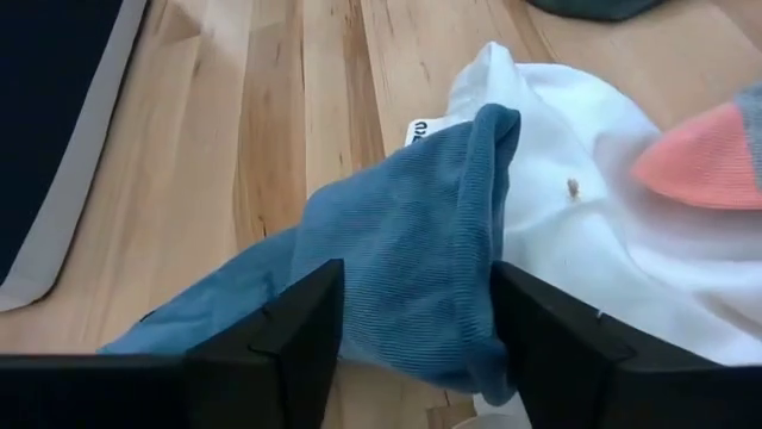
(1) lateral/vertical alignment correction for the blue sock seen at column 405, row 257
A rough figure will do.
Solution: Adjust 0 cm to the left and 1 cm up.
